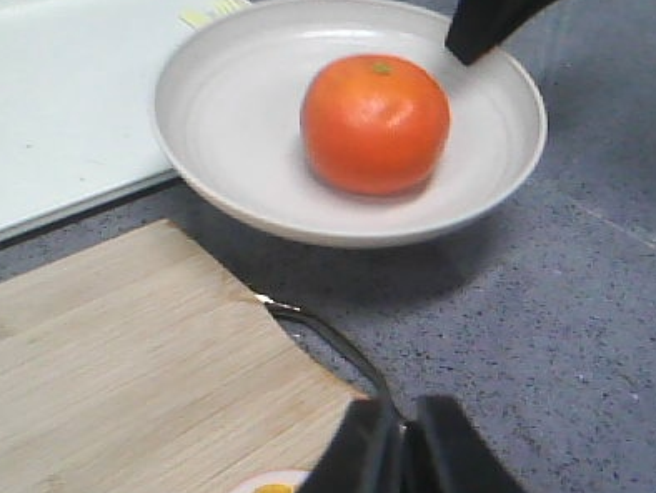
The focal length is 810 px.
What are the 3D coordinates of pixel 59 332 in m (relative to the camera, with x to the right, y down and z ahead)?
(-0.115, 0.037, 0.364)

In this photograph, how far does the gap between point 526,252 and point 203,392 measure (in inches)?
7.87

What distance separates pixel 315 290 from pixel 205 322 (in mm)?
65

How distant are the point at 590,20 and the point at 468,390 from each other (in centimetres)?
45.4

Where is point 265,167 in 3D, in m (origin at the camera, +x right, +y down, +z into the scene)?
(-0.032, -0.041, 0.429)

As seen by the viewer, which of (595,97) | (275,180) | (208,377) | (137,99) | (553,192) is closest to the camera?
(208,377)

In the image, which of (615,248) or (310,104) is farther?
(615,248)

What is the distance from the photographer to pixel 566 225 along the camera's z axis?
1.525ft

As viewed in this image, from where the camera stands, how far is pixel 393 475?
0.10 meters

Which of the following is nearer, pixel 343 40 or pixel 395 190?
pixel 395 190

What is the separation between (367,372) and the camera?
14.40 inches

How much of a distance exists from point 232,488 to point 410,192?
0.606ft

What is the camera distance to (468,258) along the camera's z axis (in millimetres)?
438

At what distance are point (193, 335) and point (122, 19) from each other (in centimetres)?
36.3

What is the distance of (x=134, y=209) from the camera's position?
0.46m

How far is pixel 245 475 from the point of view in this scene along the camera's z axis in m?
0.31

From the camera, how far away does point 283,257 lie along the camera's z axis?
43.4 cm

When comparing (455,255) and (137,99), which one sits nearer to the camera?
(455,255)

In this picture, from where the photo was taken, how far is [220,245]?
17.30 inches

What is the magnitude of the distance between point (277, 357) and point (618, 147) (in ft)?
1.00

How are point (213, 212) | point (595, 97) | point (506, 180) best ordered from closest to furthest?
1. point (506, 180)
2. point (213, 212)
3. point (595, 97)

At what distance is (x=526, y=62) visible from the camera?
63.1cm

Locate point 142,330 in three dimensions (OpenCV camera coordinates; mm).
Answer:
(-81, 37, 366)
